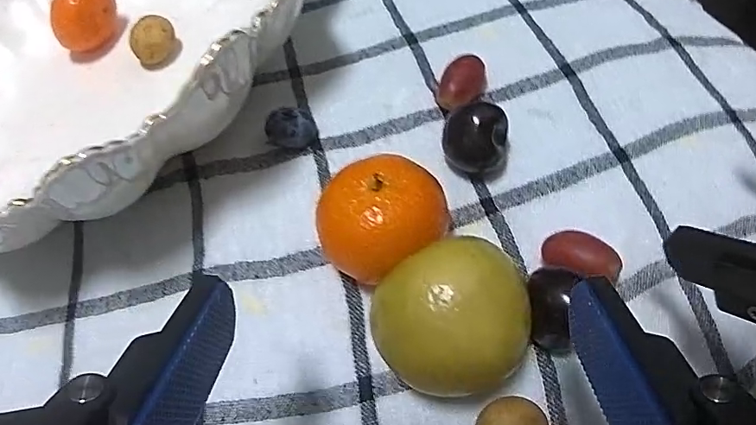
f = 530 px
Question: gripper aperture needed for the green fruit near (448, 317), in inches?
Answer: roughly 1.7in

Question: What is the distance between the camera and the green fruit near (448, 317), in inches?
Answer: 5.2in.

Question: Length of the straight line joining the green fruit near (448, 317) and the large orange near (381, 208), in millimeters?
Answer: Looks like 46mm.

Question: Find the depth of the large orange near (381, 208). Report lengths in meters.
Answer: It's about 0.167m away.

